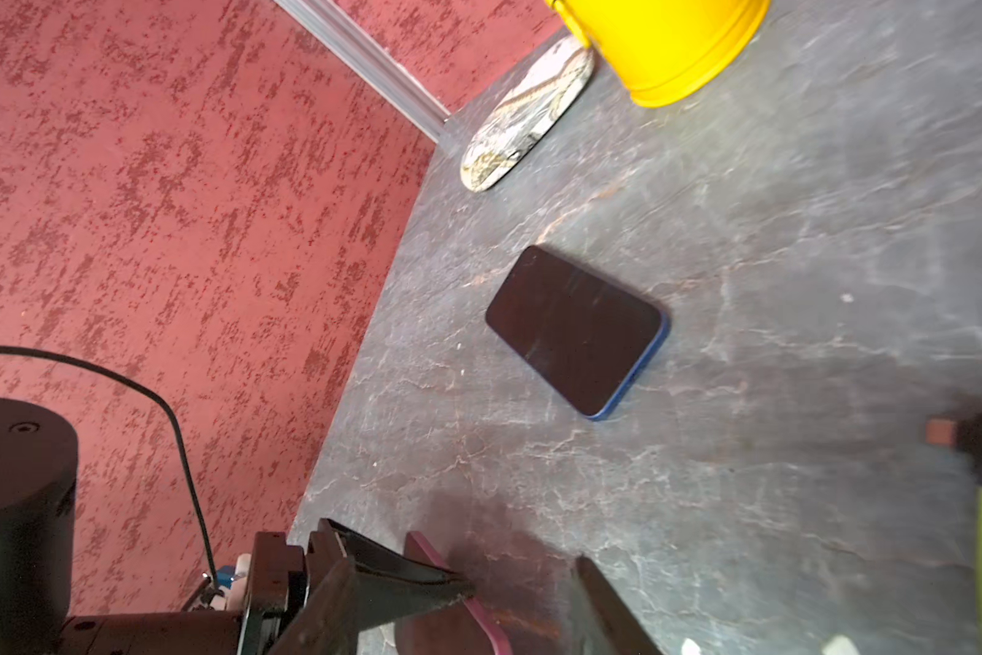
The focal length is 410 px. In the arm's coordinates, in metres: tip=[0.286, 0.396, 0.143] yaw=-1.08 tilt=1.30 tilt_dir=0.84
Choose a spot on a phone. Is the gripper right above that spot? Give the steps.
Phone: pixel (584, 332)
Going straight down, the gripper lands at: (723, 636)
Gap right in the picture ≈ -0.021 m
Gap up in the picture ≈ 0.151 m
Picture right, in the arm's axes = (cos(yaw), sin(yaw)) = (cos(-1.08), sin(-1.08)) = (0.471, -0.882)
Picture up, in the arm's axes = (-sin(yaw), cos(yaw)) = (0.882, 0.471)
Move = gap right × picture right + gap up × picture up = -0.021 × (0.471, -0.882) + 0.151 × (0.882, 0.471) = (0.123, 0.090) m
Goal = tip + move = (0.286, 0.396) + (0.123, 0.090) = (0.409, 0.486) m
Distance to move = √(0.123² + 0.090²) = 0.152 m
Lined up (within 0.02 m)? 0.152 ≥ 0.02, so no
